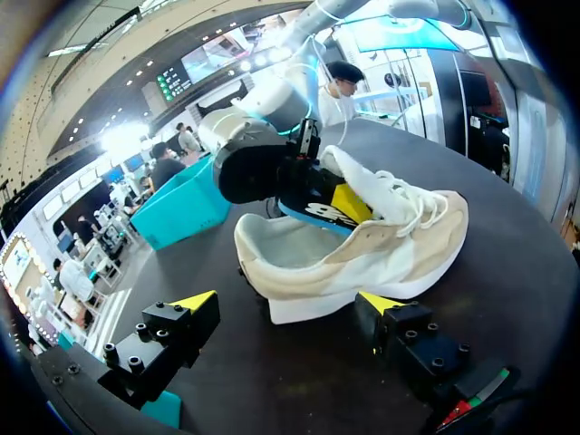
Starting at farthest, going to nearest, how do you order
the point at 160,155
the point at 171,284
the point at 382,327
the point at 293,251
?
the point at 160,155, the point at 171,284, the point at 293,251, the point at 382,327

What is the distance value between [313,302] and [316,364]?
6.9 cm

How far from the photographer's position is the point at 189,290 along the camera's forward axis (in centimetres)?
31.3

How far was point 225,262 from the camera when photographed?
13.54 inches

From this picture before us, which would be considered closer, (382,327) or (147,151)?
(382,327)

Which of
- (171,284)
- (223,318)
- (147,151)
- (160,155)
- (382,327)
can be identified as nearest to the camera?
(382,327)

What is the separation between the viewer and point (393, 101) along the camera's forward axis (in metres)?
2.970

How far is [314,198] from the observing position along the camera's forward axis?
0.191 m

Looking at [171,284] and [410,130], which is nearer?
[171,284]

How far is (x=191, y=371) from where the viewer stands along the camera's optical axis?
176 millimetres

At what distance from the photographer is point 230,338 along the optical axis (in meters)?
0.209

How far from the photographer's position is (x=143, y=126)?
445.0 cm

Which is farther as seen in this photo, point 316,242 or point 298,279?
point 316,242

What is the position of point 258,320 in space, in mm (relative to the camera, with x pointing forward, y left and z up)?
(221, 37, -126)

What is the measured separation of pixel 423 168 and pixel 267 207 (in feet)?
1.228

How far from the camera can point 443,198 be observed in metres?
0.161

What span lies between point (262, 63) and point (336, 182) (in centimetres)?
667.8

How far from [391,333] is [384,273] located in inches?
4.27

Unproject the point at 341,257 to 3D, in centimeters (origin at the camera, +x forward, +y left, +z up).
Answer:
(15.4, -4.4, -3.0)

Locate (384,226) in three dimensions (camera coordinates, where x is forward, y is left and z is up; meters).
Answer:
(0.146, -0.081, -0.003)

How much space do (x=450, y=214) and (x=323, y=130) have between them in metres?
0.843

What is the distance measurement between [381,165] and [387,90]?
2.183 m

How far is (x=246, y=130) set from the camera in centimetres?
24.6
